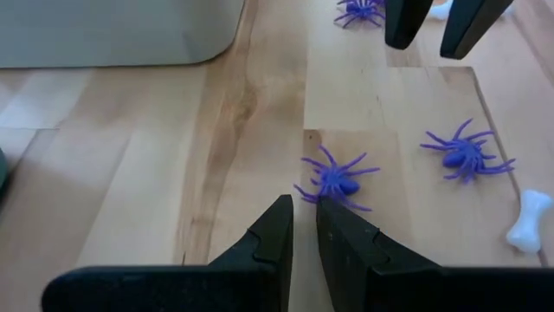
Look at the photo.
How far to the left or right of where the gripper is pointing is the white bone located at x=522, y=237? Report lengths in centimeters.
right by 7.6 centimeters
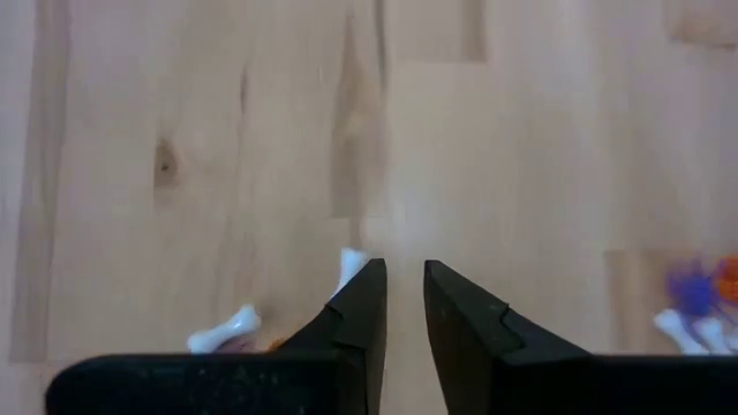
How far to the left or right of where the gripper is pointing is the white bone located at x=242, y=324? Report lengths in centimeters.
left by 5.6 centimeters
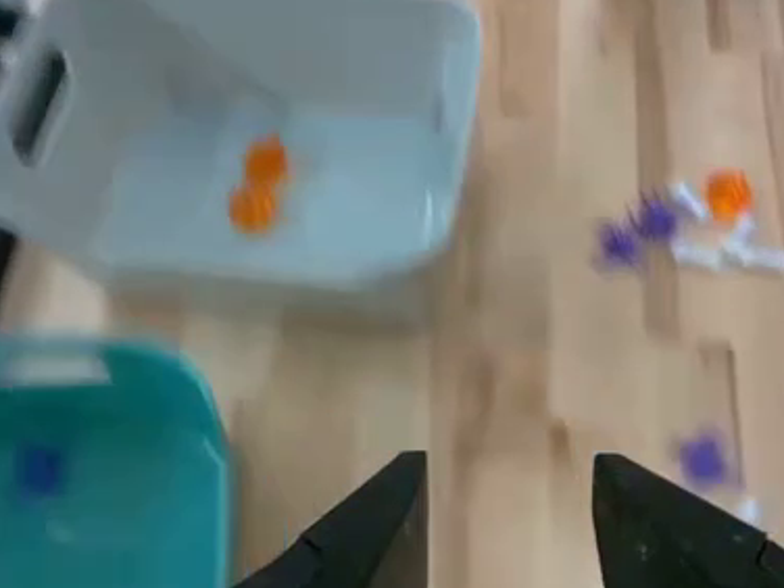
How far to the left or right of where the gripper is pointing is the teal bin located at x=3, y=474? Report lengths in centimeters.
left by 20.8 centimeters
